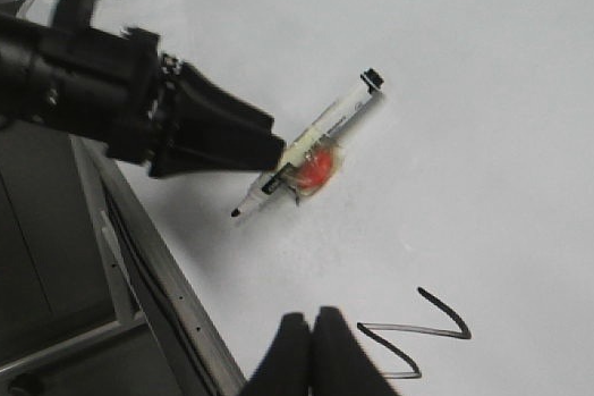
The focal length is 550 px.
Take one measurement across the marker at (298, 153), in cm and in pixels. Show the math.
True size ≈ 14.4 cm
Opposite edges: (234, 217), (378, 75)
Apparent size = √((378 − 234)² + (217 − 75)²) = 202 px
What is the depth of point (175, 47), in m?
0.514
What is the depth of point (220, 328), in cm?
37.9
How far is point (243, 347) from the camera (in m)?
0.365
